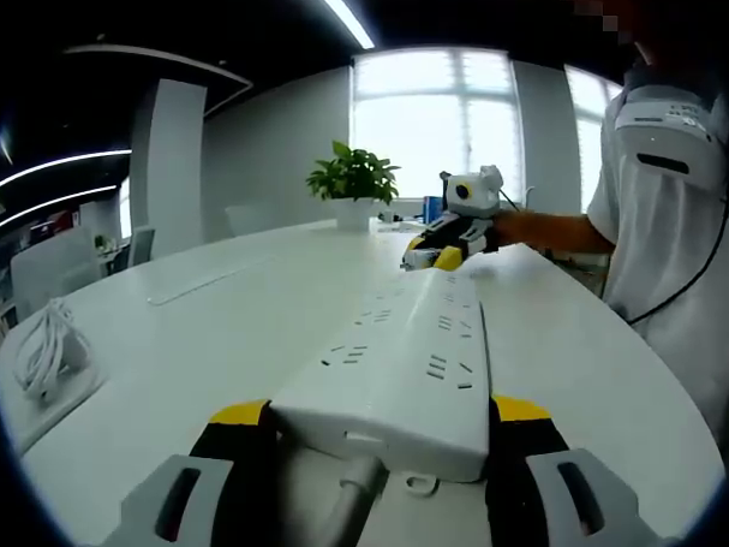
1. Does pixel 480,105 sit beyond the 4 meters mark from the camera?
no
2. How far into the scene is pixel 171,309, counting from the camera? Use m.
roughly 0.251 meters
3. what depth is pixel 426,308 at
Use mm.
roughly 158 millimeters
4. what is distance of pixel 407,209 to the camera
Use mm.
roughly 2347 millimeters
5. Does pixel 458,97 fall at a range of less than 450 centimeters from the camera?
yes
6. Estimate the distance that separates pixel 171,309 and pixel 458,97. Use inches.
roughly 105.8 inches
